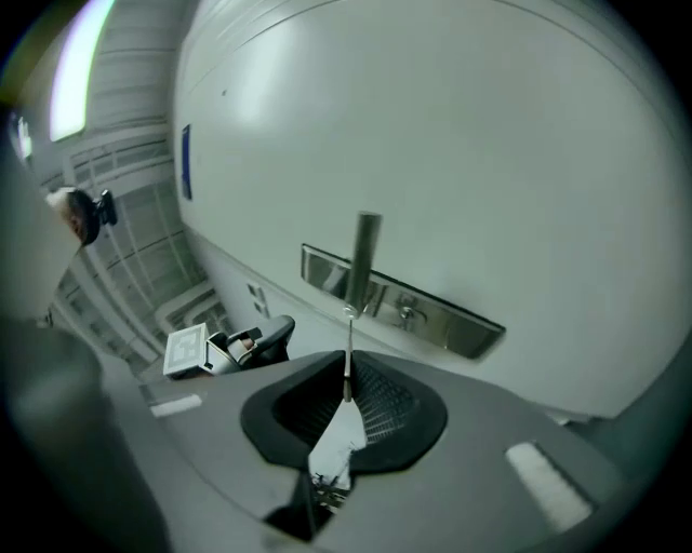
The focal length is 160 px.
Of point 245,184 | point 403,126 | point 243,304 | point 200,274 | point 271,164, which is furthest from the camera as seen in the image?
point 200,274

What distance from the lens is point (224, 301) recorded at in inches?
41.93

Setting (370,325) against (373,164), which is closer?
(373,164)

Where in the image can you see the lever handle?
(362, 257)

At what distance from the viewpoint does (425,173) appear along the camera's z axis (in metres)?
0.146

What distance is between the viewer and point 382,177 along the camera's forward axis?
0.169 metres

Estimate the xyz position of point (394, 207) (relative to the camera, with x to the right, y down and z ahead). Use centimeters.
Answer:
(5.2, -7.4, 17.8)

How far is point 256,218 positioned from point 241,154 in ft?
0.442

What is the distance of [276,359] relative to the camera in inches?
8.26

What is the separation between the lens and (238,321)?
3.599 feet

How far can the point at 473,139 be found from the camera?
0.109 m

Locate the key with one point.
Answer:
[347,373]

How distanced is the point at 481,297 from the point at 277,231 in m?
0.336

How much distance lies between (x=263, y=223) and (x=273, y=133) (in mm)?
165

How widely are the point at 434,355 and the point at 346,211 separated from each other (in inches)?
10.30

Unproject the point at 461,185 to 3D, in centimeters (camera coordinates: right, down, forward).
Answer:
(11.1, -8.7, 13.3)

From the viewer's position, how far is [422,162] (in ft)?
0.471

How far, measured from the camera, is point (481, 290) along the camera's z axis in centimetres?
16.2

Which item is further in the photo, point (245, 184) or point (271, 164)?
point (245, 184)
